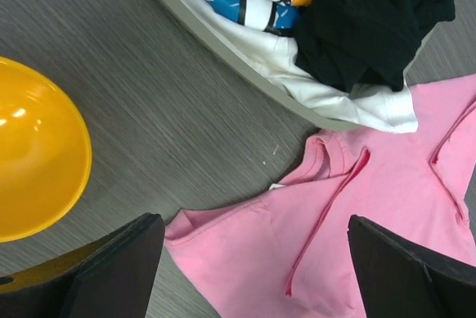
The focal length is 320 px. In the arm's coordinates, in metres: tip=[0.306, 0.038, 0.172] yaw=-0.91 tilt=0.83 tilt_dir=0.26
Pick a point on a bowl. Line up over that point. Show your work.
Bowl: pixel (33, 147)
Spot straight below the gripper: (188, 180)
Error right in the picture ≈ -0.115 m
Error up in the picture ≈ 0.031 m
Picture right, in the arm's axes = (cos(yaw), sin(yaw)) = (cos(-0.91), sin(-0.91)) = (0.614, -0.790)
Picture up, in the arm's axes = (-sin(yaw), cos(yaw)) = (0.790, 0.614)
Move = error right × picture right + error up × picture up = -0.115 × (0.614, -0.790) + 0.031 × (0.790, 0.614) = (-0.046, 0.110) m
Goal = tip + move = (0.306, 0.038) + (-0.046, 0.110) = (0.260, 0.148) m
Length of the move = √((-0.046)² + 0.110²) = 0.119 m
Lined up before moving (within 0.02 m)? 0.119 ≥ 0.02, so no
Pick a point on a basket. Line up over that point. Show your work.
Basket: pixel (236, 61)
Spot straight below the gripper: (188, 180)
Error right in the picture ≈ 0.024 m
Error up in the picture ≈ 0.093 m
Picture right, in the arm's axes = (cos(yaw), sin(yaw)) = (cos(-0.91), sin(-0.91)) = (0.614, -0.790)
Picture up, in the arm's axes = (-sin(yaw), cos(yaw)) = (0.790, 0.614)
Move = error right × picture right + error up × picture up = 0.024 × (0.614, -0.790) + 0.093 × (0.790, 0.614) = (0.088, 0.038) m
Goal = tip + move = (0.306, 0.038) + (0.088, 0.038) = (0.394, 0.076) m
Length of the move = √(0.088² + 0.038²) = 0.096 m
Lined up before moving (within 0.02 m)? 0.096 ≥ 0.02, so no
